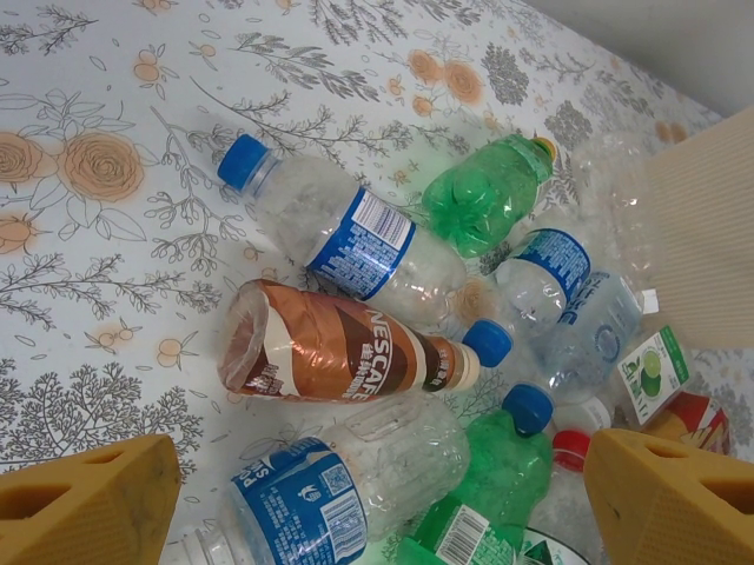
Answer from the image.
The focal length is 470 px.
<question>Which side of the ribbed green bottle seen at x=489, y=194 would I tap, left or right as seen in the image, to move it farther from the brown shrink-wrapped coffee bottle seen at x=343, y=354?</question>
<answer>left</answer>
<question>If the brown shrink-wrapped coffee bottle seen at x=343, y=354 were packed so it is in the same image column as the ribbed green bottle seen at x=489, y=194, would that mean pushing it left?</question>
<answer>no</answer>
<question>If pixel rows were numbered from the bottom of the photo upward, which of the brown shrink-wrapped coffee bottle seen at x=343, y=354 or the ribbed green bottle seen at x=489, y=194 would sit on a lower-numbered row?</question>
<answer>the brown shrink-wrapped coffee bottle</answer>
<question>A graduated filter darkens the photo progressively toward its top edge. Which of the brown shrink-wrapped coffee bottle seen at x=343, y=354 or the ribbed green bottle seen at x=489, y=194 gets darkened more?</question>
<answer>the ribbed green bottle</answer>
